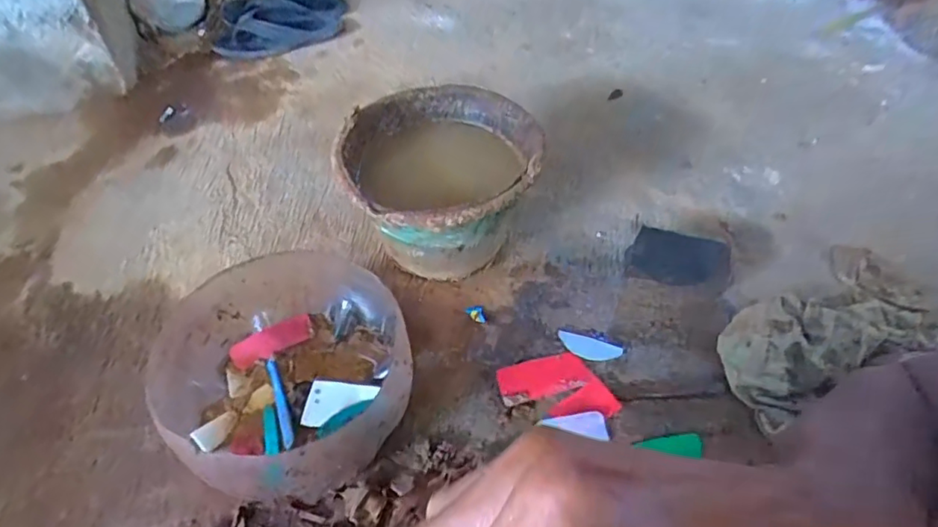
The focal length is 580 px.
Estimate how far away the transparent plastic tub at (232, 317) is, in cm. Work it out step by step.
Edges: (145, 376), (413, 376)
Actual size ≈ 27.7 cm
Apparent size = 413 - 145 = 268 px
Depth = focal length × actual size / apparent size = 580 × 27.7 / 268 = 59.9 cm
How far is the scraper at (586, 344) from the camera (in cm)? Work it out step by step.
Edges: (558, 337), (624, 352)
Actual size ≈ 8.1 cm
Apparent size = √((624 - 558)² + (352 - 337)²) = 68 px
Depth = focal length × actual size / apparent size = 580 × 8.1 / 68 = 69.1 cm
